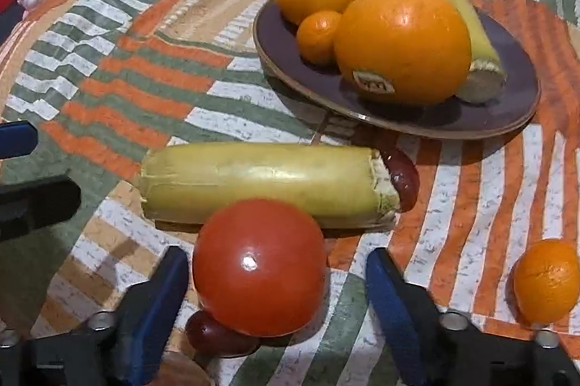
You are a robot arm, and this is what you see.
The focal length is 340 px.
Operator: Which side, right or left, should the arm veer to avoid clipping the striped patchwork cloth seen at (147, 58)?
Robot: right
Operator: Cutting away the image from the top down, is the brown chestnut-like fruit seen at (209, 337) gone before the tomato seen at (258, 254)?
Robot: no
